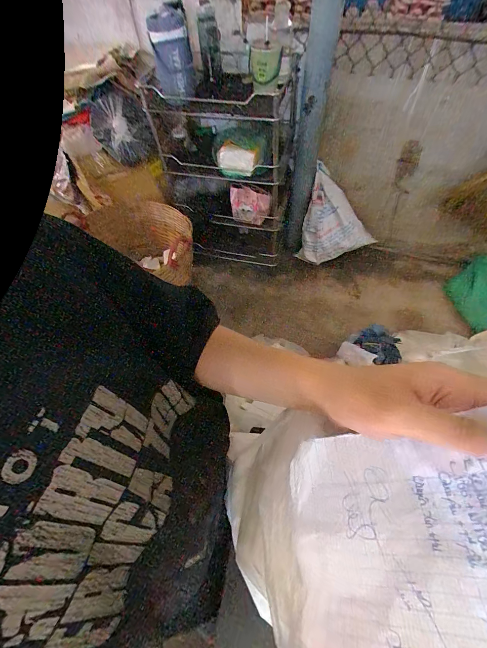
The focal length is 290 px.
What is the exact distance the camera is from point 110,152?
1.369 meters

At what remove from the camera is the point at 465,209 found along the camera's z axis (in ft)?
4.981

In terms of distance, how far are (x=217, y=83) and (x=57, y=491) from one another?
4.807 ft

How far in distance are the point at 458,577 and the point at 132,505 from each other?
0.761 feet

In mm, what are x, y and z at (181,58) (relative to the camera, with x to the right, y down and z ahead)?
(-227, -970, 1074)

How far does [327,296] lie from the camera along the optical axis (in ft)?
6.458

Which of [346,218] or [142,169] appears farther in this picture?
[346,218]

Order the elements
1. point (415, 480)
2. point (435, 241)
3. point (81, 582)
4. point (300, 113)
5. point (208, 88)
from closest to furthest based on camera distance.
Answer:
point (415, 480) → point (81, 582) → point (208, 88) → point (300, 113) → point (435, 241)

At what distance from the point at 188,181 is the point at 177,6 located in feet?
1.984

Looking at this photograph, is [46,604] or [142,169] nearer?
[46,604]

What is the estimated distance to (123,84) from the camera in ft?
4.038

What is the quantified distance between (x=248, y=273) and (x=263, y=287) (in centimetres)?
14.8

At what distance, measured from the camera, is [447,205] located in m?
1.572

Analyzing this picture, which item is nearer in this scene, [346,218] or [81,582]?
[81,582]

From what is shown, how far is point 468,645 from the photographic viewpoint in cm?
14.5

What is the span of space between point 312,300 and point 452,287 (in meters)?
0.910

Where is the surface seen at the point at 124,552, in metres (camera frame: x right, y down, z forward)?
(-0.105, 0.202, 0.259)

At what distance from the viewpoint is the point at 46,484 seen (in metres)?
0.194

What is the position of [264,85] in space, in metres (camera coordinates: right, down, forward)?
(0.081, -0.925, 1.140)

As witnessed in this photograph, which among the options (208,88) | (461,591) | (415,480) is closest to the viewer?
(461,591)

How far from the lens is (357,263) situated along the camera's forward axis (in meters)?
1.875

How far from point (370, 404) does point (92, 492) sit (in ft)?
0.693

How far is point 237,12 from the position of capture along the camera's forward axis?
3.530 ft
